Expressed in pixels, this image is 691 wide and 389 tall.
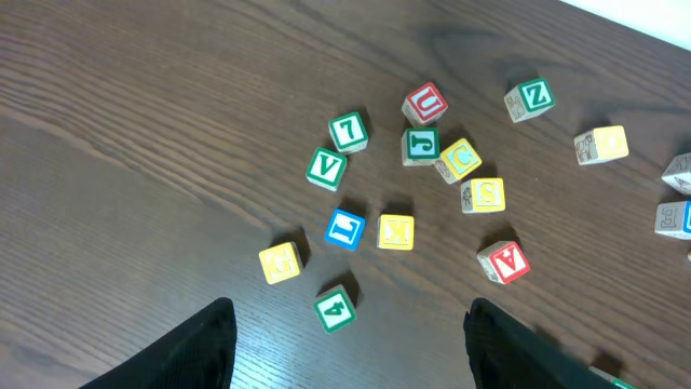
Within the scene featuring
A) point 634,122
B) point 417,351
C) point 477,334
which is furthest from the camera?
point 634,122

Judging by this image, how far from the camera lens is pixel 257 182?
35.0cm

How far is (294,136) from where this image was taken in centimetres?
35.6

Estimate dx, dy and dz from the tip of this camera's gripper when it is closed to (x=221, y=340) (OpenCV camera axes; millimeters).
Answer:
(-30, 2, -10)

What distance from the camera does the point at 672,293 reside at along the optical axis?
0.341 metres

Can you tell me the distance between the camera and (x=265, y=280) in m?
0.339

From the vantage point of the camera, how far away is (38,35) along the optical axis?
1.204 feet

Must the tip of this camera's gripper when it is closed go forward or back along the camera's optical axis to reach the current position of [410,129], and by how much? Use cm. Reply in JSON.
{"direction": "forward", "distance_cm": 23.2}

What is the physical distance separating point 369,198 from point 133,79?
0.901 ft

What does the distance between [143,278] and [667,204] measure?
1.690ft

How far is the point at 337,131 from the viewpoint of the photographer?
32.7cm

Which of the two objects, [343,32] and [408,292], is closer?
[408,292]

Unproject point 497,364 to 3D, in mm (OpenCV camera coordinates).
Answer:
(33, 38, 77)

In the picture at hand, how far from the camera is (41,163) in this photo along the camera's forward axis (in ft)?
1.149

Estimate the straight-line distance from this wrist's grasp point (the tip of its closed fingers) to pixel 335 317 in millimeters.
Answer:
223

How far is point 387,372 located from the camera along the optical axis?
330 millimetres

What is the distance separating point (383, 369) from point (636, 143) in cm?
34.4

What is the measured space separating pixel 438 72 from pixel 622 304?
0.960 feet

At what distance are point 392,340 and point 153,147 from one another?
30.4 centimetres

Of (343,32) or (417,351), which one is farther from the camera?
(343,32)

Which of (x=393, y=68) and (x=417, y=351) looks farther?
(x=393, y=68)

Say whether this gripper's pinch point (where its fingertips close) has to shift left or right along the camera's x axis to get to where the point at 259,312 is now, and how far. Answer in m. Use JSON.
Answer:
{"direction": "left", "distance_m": 0.084}

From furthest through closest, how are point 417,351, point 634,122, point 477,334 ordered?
point 634,122, point 417,351, point 477,334

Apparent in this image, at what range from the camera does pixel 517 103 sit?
0.342 meters

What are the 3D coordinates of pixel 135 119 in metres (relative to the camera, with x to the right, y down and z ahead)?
(-0.218, -0.077, 0.357)

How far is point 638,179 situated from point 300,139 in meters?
0.347

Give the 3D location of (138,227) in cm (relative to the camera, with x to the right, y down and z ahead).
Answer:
(-20.6, 3.2, 34.3)
